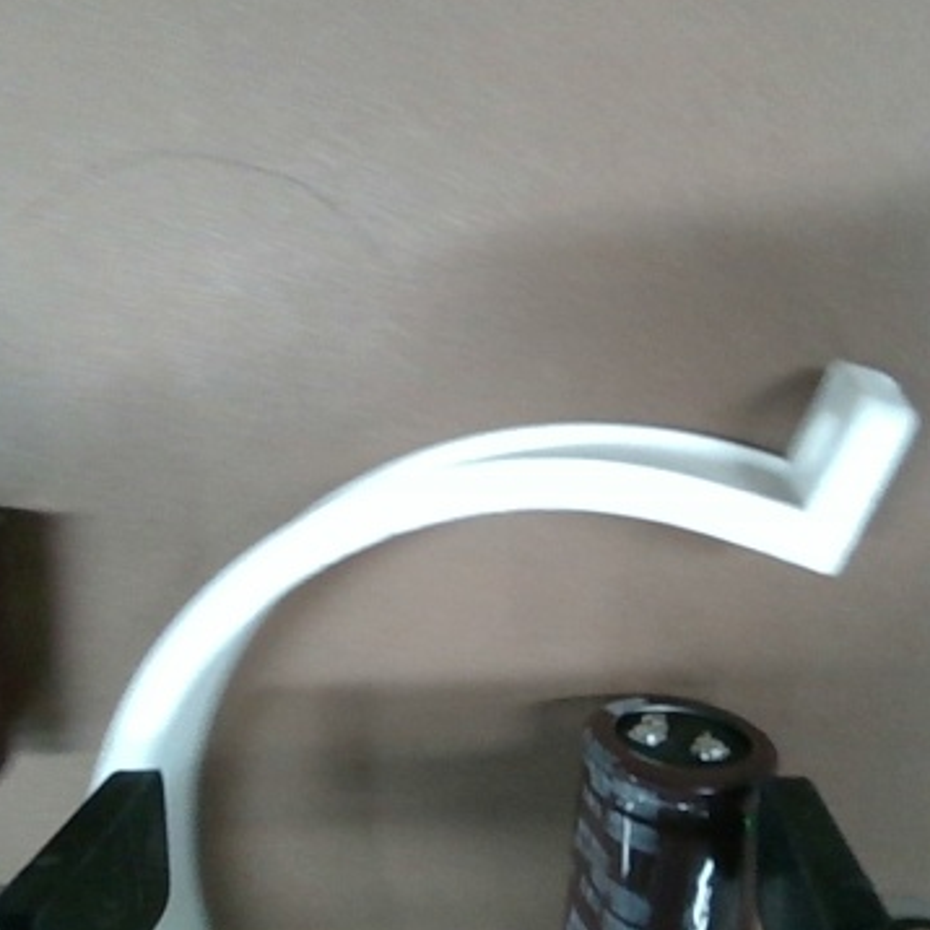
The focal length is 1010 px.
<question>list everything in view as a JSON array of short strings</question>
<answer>["curved white part with a bent end", "dark brown cylindrical capacitor", "two black gripper fingers", "dark object at left edge", "brownish surface"]</answer>
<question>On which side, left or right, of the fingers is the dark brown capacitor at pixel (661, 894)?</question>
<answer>Right.</answer>
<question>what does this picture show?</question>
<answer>A wrist camera view of a curved white part and a dark brown cylindrical capacitor between black gripper fingers, over a plain brownish surface.</answer>
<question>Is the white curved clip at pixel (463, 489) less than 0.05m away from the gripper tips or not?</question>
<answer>No.</answer>
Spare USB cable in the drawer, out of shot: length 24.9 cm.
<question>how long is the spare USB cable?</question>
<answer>24.9 cm</answer>
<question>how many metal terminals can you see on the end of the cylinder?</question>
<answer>There are two metal terminals.</answer>
